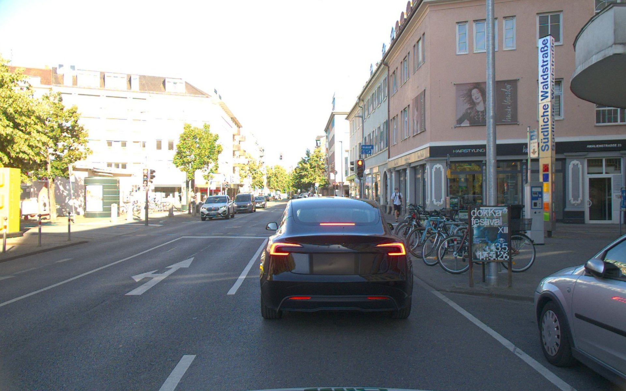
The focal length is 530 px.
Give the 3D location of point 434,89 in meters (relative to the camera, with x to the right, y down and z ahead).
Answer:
(6.05, -5.10, 27.37)

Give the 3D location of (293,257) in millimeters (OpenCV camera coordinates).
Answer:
(-274, 691, 5843)

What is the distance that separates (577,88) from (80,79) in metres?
78.9

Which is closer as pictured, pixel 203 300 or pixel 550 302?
pixel 550 302

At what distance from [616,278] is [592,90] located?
9564mm

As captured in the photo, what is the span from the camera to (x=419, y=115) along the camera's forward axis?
29.7 meters

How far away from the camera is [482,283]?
879 centimetres

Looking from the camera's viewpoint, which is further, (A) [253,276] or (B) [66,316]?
(A) [253,276]

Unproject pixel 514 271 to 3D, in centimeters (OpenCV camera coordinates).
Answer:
(371, 143, 992)

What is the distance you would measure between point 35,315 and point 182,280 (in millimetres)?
2862

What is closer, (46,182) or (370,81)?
(46,182)

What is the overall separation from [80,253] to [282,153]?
50321 mm

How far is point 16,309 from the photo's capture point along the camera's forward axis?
285 inches

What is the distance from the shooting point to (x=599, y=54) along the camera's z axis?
929 cm

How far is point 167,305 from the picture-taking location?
288 inches

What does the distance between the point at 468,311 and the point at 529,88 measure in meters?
21.8

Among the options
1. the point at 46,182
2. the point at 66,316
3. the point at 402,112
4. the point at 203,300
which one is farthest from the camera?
the point at 46,182

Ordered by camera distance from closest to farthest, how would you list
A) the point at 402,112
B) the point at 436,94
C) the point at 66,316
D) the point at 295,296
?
the point at 295,296
the point at 66,316
the point at 436,94
the point at 402,112

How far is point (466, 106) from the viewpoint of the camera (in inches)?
1057

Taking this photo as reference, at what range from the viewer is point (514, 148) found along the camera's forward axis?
26.0 m

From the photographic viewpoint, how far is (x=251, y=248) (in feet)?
48.8

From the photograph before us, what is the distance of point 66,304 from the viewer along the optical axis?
7470 millimetres

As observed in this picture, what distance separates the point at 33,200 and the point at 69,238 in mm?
21167
